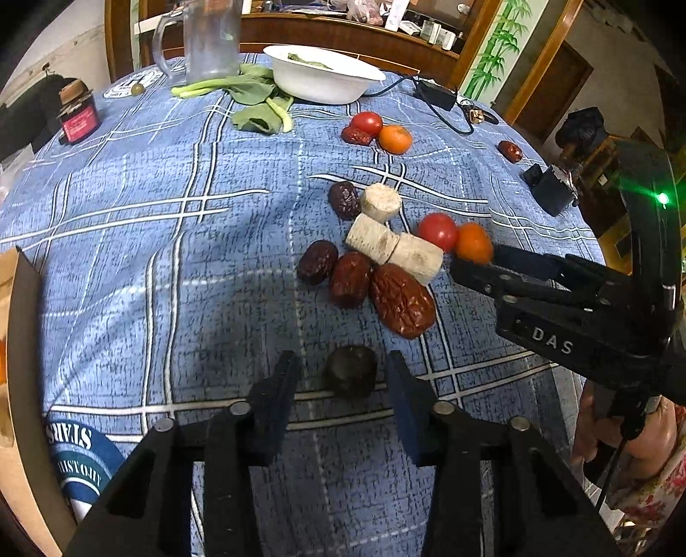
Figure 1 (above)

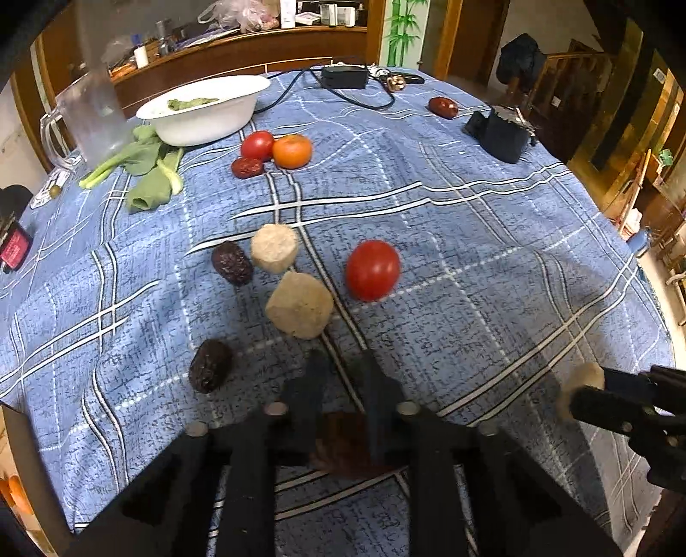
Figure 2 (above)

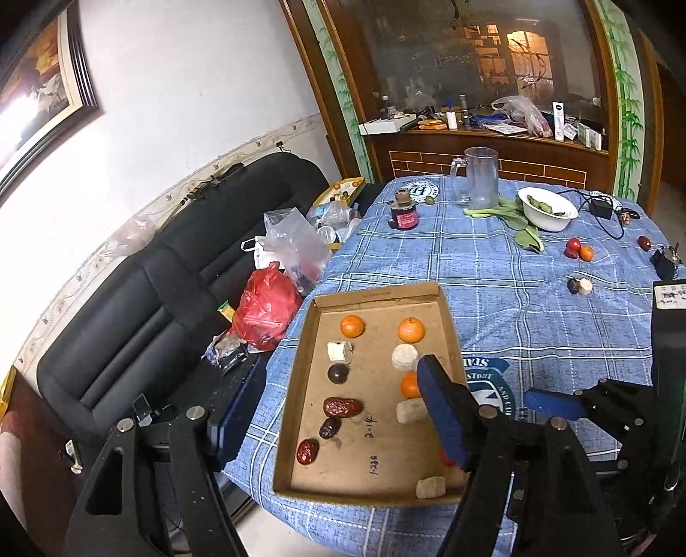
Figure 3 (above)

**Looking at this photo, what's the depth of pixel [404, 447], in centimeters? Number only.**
25.1

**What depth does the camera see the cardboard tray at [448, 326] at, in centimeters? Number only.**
33.8

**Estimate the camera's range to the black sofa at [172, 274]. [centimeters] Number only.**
90.5

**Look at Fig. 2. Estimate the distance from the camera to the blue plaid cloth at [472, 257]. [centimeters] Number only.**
15.8

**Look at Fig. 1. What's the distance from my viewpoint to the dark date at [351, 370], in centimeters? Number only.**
11.7

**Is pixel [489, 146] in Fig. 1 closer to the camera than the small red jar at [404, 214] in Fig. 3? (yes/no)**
Yes.

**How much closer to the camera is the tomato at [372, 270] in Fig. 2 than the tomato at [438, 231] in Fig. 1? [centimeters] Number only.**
3.1

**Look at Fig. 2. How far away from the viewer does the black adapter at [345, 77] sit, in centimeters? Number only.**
30.7

